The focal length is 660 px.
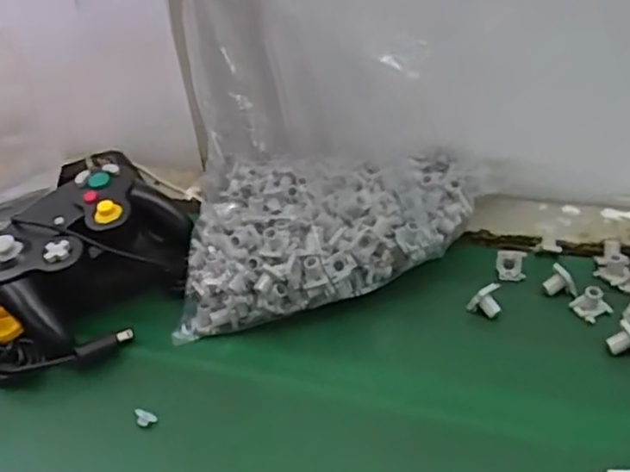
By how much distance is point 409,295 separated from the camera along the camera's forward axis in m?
0.466

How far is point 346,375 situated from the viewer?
16.49 inches

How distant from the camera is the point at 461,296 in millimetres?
464

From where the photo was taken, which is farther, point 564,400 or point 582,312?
point 582,312

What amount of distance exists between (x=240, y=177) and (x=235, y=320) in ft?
0.401

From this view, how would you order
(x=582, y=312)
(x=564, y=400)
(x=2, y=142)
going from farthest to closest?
(x=2, y=142)
(x=582, y=312)
(x=564, y=400)

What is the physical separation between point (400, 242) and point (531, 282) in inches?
4.08

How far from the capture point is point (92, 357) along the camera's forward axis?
0.441 meters

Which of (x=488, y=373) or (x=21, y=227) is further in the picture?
(x=21, y=227)

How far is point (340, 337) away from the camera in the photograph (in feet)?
1.453

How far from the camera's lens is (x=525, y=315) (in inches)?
17.74

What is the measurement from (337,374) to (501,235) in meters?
0.187

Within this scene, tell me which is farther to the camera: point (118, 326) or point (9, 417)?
point (118, 326)

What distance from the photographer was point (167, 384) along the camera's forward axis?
0.428 m

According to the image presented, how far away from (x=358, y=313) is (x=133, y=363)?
6.19 inches

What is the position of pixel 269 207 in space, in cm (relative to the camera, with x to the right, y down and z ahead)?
(-3.3, -2.1, 48.0)

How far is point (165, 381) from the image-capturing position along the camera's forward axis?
0.430m

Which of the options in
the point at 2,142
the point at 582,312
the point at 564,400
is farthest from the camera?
the point at 2,142

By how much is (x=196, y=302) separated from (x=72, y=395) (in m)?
0.100

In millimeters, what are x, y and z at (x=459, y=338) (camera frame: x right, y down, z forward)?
(96, 68, 437)

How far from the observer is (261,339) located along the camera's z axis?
17.83 inches

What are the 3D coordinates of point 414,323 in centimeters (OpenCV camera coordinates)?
(6.8, 5.9, 44.7)

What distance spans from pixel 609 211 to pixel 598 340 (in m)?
0.142
